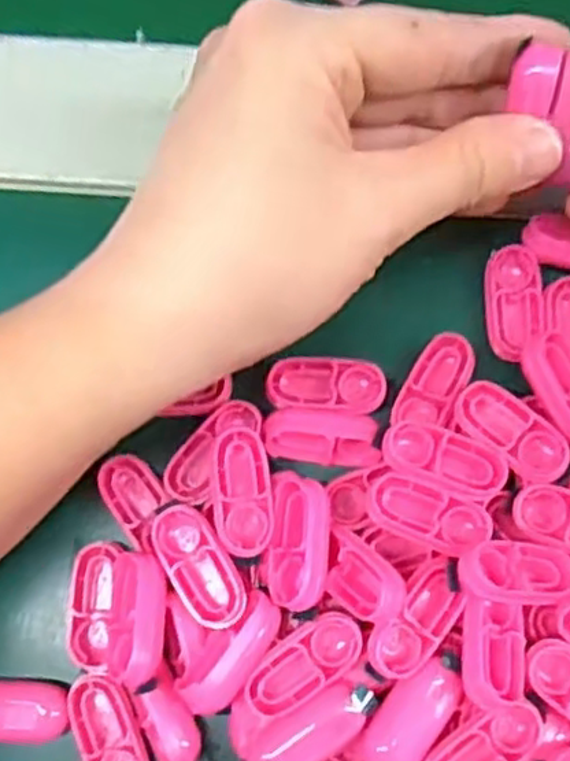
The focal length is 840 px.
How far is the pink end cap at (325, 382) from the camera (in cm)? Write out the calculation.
Opposite edges: (265, 380), (387, 389)
Physical size ~ 3.5 cm
Size in the image = sqrt((387 - 265)**2 + (389 - 380)**2) = 122 px
Depth = focal length * physical size / size in the image = 840 * 3.5 / 122 = 24.1 cm
